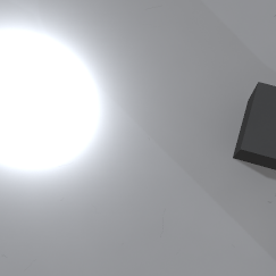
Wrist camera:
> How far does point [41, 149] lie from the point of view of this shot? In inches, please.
9.6 in
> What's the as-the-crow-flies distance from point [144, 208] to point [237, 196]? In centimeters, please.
5.3 cm
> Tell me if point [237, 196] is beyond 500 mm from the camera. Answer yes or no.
no
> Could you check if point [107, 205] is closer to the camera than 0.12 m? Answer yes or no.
no
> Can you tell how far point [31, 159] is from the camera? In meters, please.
0.242 m
